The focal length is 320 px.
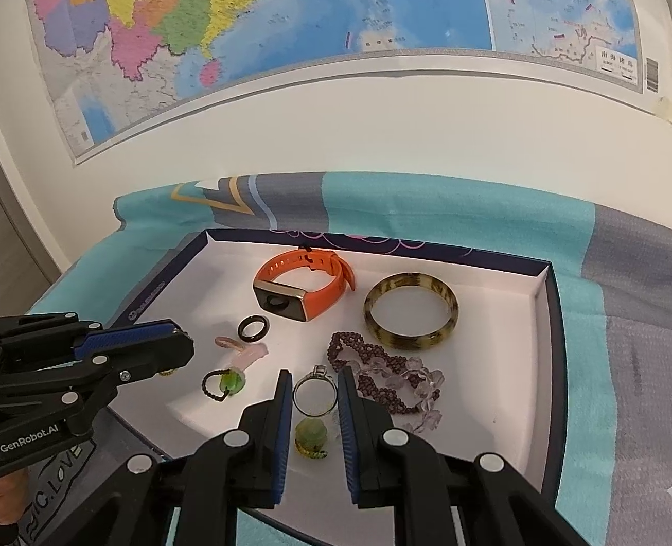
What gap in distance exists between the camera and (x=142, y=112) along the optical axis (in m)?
0.35

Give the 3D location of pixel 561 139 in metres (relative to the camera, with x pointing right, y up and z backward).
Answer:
(0.183, 0.112, -0.191)

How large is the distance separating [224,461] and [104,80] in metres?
0.55

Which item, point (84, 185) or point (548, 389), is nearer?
point (548, 389)

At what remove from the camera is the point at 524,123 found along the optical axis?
7.87 inches

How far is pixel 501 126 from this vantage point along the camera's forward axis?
21.1 cm

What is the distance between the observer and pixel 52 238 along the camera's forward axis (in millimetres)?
948

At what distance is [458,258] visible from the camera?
8.03 inches

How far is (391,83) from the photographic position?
228mm

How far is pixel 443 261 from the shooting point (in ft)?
0.69

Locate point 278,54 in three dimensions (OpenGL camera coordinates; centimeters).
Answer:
(-4.9, 20.8, -24.2)

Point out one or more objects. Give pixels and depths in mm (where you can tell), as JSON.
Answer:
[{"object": "orange watch", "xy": [280, 301], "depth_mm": 209}, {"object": "silver ring", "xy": [319, 371]}, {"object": "mottled brown bangle", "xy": [409, 342]}, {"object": "purple bead bracelet", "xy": [347, 347]}, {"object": "black ring", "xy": [242, 329]}, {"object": "clear crystal bracelet", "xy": [424, 383]}]

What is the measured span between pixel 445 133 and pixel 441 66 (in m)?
0.06

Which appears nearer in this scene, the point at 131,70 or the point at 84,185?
the point at 131,70

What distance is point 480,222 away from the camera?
0.810 ft

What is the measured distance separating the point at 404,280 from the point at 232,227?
0.25 meters

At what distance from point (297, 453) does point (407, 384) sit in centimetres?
6.9

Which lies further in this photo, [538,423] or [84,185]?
[84,185]
